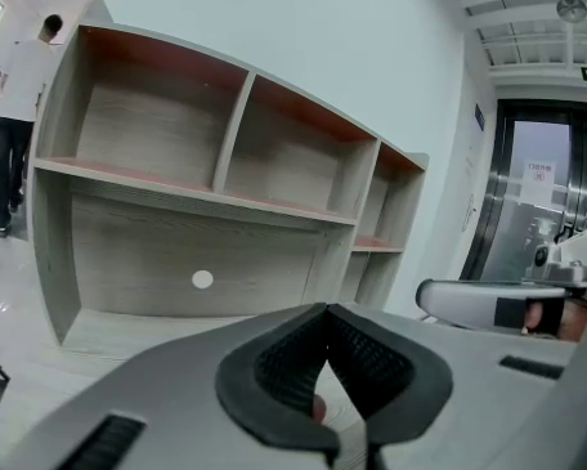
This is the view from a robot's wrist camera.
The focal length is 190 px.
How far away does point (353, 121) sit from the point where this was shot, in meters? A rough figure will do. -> Approximately 0.35 m.
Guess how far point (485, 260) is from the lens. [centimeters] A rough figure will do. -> Looks like 137 cm.
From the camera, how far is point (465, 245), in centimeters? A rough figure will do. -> Its depth is about 140 cm.
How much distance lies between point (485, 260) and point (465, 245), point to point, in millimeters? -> roughly 326 mm
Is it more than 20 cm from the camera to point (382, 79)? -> yes
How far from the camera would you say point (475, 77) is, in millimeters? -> I'd estimate 781 mm.
